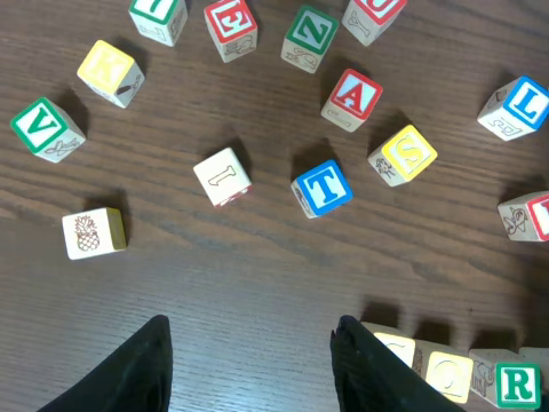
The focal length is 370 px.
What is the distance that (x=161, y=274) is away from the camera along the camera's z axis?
0.271m

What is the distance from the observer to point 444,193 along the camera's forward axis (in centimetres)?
29.6

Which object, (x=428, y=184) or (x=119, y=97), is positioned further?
(x=428, y=184)

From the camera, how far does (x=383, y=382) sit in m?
0.064

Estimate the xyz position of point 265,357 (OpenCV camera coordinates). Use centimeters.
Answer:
(-0.7, 11.2, 27.4)

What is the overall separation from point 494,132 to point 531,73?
0.197ft

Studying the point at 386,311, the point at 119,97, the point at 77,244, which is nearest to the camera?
the point at 77,244

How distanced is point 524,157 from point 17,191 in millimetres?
393

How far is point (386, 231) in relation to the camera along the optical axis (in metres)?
0.289

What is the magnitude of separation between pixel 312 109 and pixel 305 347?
0.180 meters

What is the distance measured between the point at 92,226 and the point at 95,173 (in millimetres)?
52

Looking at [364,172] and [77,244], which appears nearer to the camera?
[77,244]

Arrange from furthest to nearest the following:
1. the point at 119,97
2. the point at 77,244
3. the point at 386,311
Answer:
the point at 386,311 → the point at 119,97 → the point at 77,244

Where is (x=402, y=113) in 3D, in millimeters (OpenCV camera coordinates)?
(99, -72, 298)

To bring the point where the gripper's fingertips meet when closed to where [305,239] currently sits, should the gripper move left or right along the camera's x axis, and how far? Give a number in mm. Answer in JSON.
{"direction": "right", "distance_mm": 31}

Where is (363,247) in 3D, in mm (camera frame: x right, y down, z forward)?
(66, 32, 287)

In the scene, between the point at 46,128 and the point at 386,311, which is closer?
the point at 46,128

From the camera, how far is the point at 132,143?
277mm

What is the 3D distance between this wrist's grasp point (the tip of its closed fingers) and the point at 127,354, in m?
0.033

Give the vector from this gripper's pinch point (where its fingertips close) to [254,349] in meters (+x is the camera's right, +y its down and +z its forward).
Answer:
(-0.008, 0.072, 0.179)

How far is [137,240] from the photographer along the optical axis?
272mm

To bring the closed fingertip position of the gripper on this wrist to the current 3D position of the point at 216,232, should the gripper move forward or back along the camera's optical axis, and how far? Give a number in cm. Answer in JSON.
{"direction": "forward", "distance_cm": 18.3}

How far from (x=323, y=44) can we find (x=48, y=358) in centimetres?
30.1

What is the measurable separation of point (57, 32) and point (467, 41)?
12.85 inches

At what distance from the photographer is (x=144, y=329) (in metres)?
0.083

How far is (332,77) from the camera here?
29.5cm

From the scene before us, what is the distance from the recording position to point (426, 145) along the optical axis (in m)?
0.265
